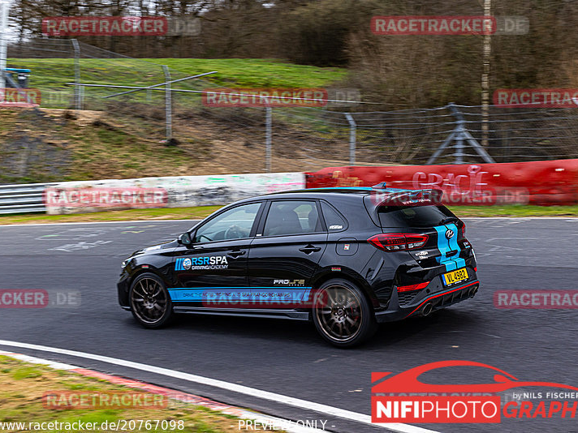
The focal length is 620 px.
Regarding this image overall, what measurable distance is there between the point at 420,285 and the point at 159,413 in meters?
2.76

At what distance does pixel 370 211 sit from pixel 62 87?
2474 centimetres

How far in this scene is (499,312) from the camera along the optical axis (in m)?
7.26

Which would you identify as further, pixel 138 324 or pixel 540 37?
pixel 540 37

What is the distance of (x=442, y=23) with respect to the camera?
73.0 ft

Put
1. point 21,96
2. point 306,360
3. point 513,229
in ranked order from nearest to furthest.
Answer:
point 306,360 < point 513,229 < point 21,96

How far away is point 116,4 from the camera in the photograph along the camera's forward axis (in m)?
40.9

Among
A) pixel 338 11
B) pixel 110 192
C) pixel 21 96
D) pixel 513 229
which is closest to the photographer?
pixel 513 229

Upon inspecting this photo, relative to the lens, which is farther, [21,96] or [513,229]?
[21,96]

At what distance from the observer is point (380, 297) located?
5.97 metres

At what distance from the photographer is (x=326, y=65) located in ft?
125

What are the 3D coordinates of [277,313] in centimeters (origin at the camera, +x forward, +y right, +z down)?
(673, -13, 105)

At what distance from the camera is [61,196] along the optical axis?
786 inches

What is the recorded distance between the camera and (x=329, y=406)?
4.80 m

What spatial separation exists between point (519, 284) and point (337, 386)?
4.16 meters

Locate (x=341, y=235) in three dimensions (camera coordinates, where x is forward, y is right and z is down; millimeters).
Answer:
(6299, 528, 192)

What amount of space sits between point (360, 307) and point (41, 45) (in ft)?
74.5

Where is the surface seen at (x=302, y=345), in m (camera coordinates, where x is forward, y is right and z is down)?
(6.53, 0.14, 1.35)

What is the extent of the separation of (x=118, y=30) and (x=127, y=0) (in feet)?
10.3

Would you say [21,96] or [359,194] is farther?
[21,96]

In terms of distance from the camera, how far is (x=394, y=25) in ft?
77.7

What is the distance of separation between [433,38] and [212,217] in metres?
17.1

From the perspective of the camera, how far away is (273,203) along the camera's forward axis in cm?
695
